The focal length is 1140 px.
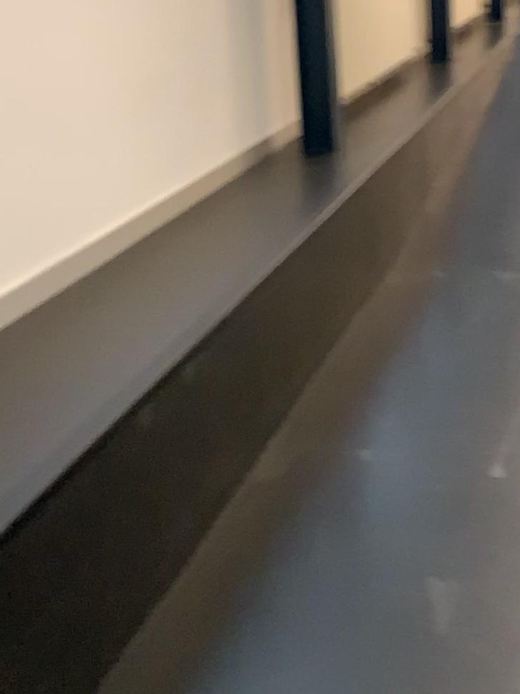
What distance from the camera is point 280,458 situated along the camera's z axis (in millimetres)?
3197

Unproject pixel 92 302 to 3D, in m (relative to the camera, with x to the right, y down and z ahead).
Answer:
(-0.43, -0.12, 2.98)

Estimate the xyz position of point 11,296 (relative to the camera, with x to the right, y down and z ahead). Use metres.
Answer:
(-0.65, -0.13, 3.00)

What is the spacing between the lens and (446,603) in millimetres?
2477

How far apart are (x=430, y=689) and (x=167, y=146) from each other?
2.35m

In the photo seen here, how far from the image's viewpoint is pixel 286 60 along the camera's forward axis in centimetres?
484

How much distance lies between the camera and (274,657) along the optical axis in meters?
2.35

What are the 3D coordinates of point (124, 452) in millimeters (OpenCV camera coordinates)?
(-288, 223, 2472)

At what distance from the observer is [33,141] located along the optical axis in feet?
10.2

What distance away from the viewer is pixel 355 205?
14.9 ft

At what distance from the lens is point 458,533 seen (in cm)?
274

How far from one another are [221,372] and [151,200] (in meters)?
1.06

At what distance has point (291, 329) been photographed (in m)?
3.63

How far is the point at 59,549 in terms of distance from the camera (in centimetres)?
221
